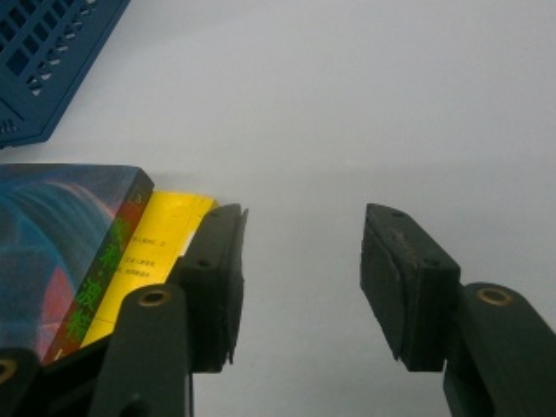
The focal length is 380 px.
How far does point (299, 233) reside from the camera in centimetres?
18.3

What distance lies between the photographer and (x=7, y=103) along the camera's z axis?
0.267m

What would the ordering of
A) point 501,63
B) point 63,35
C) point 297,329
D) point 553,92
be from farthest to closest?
point 63,35, point 501,63, point 553,92, point 297,329

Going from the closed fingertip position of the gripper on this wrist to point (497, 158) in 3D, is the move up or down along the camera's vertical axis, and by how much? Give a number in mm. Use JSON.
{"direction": "up", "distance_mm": 32}

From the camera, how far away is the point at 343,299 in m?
0.159

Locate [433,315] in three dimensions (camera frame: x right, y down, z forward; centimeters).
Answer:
(3.0, 2.0, 7.2)

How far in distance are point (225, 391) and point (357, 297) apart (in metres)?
0.066

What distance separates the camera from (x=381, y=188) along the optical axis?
0.185 meters

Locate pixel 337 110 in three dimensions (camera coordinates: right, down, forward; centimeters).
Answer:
(3.5, -5.8, 22.4)

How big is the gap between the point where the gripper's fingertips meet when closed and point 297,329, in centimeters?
6.1

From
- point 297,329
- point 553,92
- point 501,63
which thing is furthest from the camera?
point 501,63

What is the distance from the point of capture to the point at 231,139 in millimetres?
234

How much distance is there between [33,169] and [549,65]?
28.8 centimetres

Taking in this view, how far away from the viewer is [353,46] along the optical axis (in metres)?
0.254

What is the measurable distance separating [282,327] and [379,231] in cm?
8.6

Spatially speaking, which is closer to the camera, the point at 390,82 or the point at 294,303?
the point at 294,303

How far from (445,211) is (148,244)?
14.0 cm

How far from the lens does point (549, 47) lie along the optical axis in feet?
0.681

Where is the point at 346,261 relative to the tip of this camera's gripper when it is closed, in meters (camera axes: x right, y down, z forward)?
(0.024, 0.015, 0.056)

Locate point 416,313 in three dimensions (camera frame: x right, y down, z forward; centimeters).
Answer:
(2.6, 2.0, 7.2)

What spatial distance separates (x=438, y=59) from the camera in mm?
226

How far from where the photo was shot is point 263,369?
151 millimetres

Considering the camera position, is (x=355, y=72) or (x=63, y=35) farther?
(x=63, y=35)

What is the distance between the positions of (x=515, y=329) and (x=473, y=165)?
0.444 feet

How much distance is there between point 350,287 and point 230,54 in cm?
21.0

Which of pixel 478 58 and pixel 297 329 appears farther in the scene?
pixel 478 58

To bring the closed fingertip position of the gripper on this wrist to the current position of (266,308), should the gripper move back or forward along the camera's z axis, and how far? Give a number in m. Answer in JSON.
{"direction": "forward", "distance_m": 0.053}
